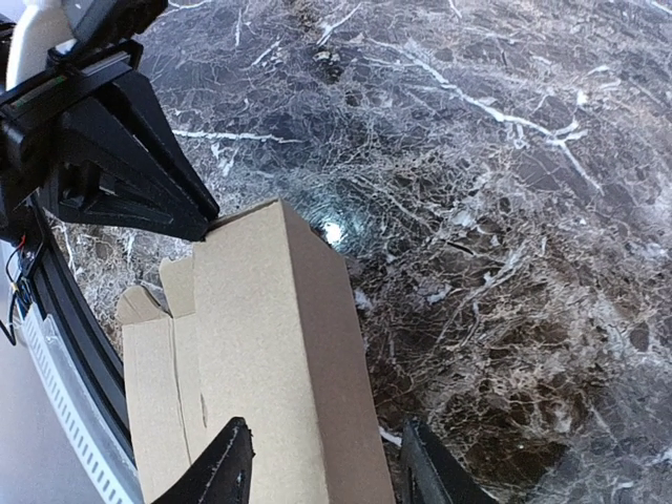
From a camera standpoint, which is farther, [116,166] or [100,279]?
[100,279]

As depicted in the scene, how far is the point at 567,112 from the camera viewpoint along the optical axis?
0.202 metres

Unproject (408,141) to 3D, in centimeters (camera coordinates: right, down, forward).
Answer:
(5.8, -7.8, 23.9)

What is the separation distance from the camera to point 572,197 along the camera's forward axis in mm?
187

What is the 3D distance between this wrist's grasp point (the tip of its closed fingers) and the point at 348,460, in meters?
0.043

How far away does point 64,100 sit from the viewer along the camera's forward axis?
0.106 m

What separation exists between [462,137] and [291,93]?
154mm

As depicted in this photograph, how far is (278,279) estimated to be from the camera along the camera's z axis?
0.136 m

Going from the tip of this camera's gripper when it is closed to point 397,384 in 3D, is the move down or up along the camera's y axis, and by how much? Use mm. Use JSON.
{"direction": "down", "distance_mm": 24}

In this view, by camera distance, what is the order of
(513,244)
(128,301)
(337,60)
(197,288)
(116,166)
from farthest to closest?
(337,60), (128,301), (513,244), (197,288), (116,166)

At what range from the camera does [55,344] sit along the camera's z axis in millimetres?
312

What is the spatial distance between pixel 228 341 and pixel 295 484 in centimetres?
6.0

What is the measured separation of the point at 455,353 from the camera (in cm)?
18.9

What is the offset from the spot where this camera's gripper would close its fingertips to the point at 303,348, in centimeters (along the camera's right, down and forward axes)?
(-0.8, -1.8, 3.1)

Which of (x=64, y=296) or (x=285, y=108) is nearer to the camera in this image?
(x=285, y=108)

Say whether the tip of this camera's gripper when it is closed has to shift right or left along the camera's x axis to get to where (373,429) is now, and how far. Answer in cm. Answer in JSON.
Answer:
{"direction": "right", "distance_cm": 2.4}

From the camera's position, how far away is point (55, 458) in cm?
27.2

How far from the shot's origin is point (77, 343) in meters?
0.301

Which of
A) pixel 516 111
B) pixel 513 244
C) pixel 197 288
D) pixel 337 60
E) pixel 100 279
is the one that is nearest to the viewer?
pixel 197 288

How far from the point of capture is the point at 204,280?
0.147 m

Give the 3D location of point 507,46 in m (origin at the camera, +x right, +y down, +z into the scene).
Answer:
(0.148, -0.168, 0.234)

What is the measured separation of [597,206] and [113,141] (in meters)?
0.261

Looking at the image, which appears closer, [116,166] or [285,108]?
[116,166]

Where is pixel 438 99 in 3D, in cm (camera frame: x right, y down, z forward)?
(8.3, -11.4, 24.1)

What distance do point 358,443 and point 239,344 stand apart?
0.068m

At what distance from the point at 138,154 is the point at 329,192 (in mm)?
144

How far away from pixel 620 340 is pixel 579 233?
69 millimetres
